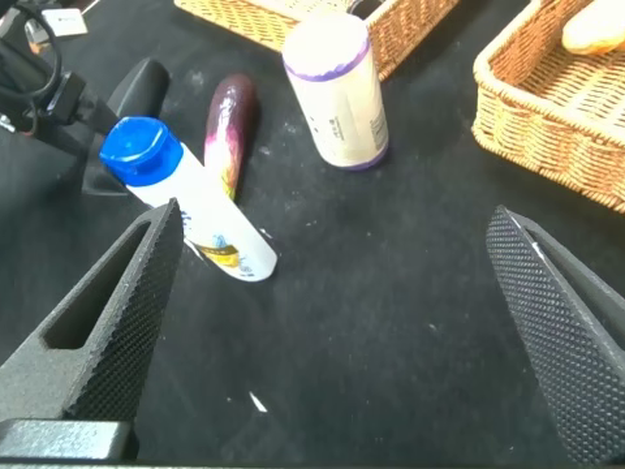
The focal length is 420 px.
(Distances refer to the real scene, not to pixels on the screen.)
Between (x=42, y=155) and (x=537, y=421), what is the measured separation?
0.602 m

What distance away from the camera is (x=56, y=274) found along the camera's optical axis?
1.408 feet

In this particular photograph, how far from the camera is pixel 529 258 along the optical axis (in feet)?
0.317

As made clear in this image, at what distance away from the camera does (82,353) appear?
0.255 ft

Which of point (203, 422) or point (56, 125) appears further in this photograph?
point (56, 125)

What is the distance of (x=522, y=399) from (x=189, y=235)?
0.238 metres

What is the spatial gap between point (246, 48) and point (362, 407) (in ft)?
1.409

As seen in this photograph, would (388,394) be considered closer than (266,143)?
Yes

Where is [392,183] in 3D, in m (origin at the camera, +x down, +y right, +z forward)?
(-0.043, 0.068, 0.360)

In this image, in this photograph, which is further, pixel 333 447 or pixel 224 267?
pixel 224 267

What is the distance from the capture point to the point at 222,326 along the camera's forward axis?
1.131 ft

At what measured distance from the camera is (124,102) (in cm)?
47.7

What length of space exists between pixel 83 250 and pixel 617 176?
466 millimetres

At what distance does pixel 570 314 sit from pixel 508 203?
26.1cm

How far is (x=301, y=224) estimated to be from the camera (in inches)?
14.53

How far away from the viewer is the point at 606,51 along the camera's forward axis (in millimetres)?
327

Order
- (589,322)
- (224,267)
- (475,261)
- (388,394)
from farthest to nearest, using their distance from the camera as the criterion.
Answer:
1. (224,267)
2. (475,261)
3. (388,394)
4. (589,322)

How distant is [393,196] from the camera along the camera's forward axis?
1.164ft

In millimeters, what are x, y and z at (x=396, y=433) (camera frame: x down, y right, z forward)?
(127, 54, 270)

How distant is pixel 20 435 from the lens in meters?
0.064

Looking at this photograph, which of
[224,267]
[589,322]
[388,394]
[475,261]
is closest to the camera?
[589,322]

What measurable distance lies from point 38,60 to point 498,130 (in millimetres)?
414

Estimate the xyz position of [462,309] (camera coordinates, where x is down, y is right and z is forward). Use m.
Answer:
(0.052, 0.104, 0.294)
